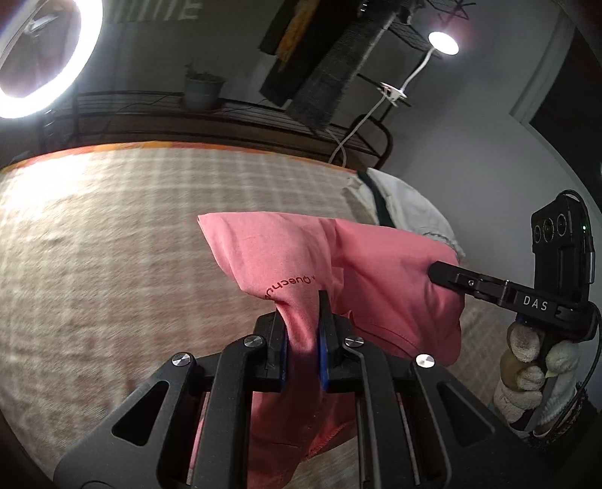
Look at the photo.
Between the small pink shirt located at [376, 271] and the checked beige bed cover located at [113, 245], which is nearer the lens?
the small pink shirt
From the camera, how far is the black metal rack located at [226, 113]? Give it in centimeters.
72 centimetres
Depth reading at the potted plant located at [203, 90]? Give it in centimeters.
58 centimetres
Determine the additional camera distance of the surface at [340, 172] over the surface at [285, 271]. Give it in centimeters.
41 centimetres
